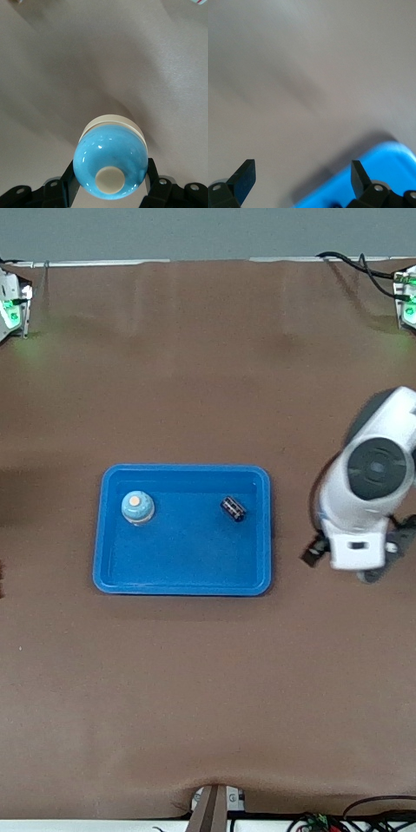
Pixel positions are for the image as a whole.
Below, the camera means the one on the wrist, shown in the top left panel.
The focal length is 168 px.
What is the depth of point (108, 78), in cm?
17.0
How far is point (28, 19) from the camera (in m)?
0.159
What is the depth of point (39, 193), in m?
0.110
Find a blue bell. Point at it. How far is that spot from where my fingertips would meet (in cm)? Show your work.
Where the fingertips would meet: pixel (112, 165), depth: about 16.4 cm
Blue bell: pixel (111, 168), depth: about 11.1 cm
Forward = object depth - fingertip depth = 11.1 - 16.4 = -5.3 cm
Right of the fingertips: about 0.3 cm
Down from the fingertips: about -1.7 cm
Total distance = sqrt(forward^2 + right^2 + down^2) = sqrt((-5.3)^2 + 0.3^2 + (-1.7)^2) = 5.6 cm
